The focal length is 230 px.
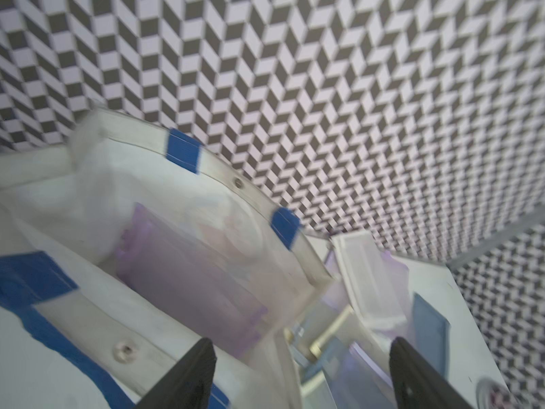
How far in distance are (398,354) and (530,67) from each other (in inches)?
20.62

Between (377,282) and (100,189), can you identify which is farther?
(377,282)

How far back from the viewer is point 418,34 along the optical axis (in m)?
0.325

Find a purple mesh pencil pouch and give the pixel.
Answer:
(186, 276)

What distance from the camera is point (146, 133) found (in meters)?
0.269

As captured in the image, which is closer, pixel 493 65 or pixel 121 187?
pixel 121 187

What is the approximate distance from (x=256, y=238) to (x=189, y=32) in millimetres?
275

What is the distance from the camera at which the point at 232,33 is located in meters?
0.323

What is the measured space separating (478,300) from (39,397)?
0.986 meters

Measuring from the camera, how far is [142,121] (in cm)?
26.4

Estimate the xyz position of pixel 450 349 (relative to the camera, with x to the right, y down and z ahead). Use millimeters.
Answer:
(442, 336, 532)

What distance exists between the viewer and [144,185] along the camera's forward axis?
303mm

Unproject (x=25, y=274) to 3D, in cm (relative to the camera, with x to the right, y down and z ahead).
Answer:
(-16.8, 4.5, 16.3)

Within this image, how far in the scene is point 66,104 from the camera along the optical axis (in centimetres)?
38.6

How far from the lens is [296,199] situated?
0.541m

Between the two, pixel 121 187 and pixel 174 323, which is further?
pixel 121 187

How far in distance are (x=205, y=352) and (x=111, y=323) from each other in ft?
0.432

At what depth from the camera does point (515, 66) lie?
1.149ft
